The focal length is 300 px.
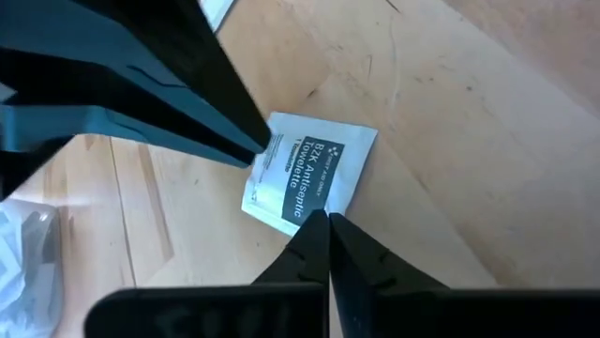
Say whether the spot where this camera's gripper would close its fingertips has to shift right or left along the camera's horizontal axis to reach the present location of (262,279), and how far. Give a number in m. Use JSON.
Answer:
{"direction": "left", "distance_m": 0.018}

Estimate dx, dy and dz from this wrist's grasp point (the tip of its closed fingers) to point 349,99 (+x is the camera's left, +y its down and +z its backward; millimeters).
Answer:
(-9, -48, -12)

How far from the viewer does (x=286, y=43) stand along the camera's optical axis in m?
0.148

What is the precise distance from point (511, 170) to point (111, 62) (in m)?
0.116

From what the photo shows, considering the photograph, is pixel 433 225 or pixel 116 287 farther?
pixel 116 287

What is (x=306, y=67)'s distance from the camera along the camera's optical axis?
5.43 inches

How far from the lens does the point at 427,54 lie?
0.106 metres

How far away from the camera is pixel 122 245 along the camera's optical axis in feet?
0.678

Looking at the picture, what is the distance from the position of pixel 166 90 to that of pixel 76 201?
24.5cm

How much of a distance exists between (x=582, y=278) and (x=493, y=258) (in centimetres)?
1.8

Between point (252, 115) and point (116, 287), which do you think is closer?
point (252, 115)

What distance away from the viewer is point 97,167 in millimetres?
256

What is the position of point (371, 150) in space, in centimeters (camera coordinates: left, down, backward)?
(-2.5, -0.8, -11.2)

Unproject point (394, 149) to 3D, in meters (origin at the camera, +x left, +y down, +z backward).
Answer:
(-0.032, -0.008, -0.107)

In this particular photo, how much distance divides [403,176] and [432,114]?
0.075 feet

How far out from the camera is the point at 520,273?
80 millimetres

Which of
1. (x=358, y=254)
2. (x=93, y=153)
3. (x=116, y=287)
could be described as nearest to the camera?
(x=358, y=254)

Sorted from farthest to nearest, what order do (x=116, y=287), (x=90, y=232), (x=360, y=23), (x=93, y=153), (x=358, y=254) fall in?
(x=93, y=153), (x=90, y=232), (x=116, y=287), (x=360, y=23), (x=358, y=254)

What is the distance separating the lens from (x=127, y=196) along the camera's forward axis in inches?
8.46

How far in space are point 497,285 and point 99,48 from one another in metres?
0.124

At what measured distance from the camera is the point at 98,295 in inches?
8.40

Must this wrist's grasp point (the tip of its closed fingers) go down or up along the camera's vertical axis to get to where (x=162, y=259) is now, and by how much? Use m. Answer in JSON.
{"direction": "down", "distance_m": 0.032}

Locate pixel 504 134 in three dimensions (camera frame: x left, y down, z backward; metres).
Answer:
(-0.059, -0.011, -0.088)

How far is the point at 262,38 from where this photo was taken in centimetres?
15.9

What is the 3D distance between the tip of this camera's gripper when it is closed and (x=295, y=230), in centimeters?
1.9

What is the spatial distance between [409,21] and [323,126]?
5.0 centimetres

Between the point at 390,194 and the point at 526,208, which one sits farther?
the point at 390,194
